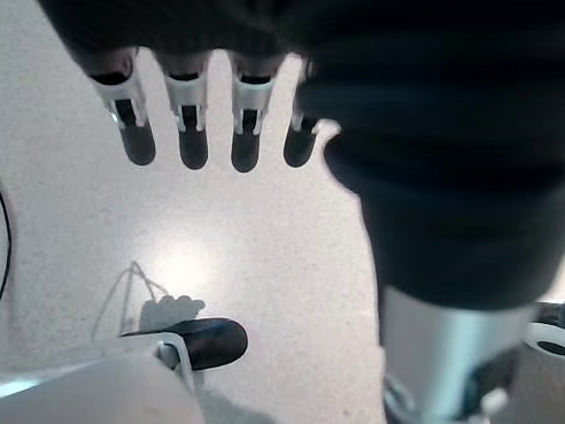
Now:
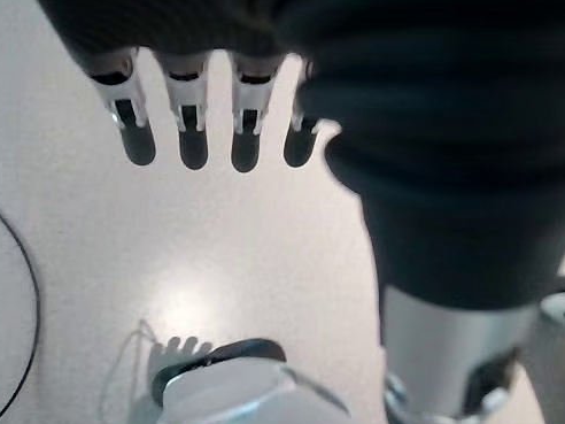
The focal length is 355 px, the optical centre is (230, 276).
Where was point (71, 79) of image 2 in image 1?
hidden
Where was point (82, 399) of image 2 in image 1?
[42, 350]
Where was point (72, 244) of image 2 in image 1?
[51, 195]
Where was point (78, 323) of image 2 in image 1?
[47, 276]
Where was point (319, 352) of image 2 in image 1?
[281, 338]
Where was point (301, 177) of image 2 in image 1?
hidden
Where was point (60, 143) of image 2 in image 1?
[51, 85]
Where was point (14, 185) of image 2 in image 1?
out of view
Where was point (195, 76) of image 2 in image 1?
on the gripper
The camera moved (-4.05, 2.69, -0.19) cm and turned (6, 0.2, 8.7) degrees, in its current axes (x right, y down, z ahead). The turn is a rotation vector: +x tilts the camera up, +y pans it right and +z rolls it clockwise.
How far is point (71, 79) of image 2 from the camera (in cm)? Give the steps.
Match in image 1: hidden, so can't triangulate
Estimated depth ~ 64.3 cm
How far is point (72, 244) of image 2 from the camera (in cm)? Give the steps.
Match in image 1: (51, 195)
Lens distortion: small
With the camera's turn undone = (51, 195) rotated by (-6, -0.2, -8.7) degrees = (45, 261)
Parallax in x = 45 - 72 = -27 px
Pixels from centre = 45 - 230 = -185 px
Depth = (focal length * move right - pixels from centre * move ahead) / parallax = (355 * (-4.05) - (-185) * (-0.19)) / (-27) = (-1437.75 - 35.15) / (-27) = -1472.9 / (-27) = 54.6 cm
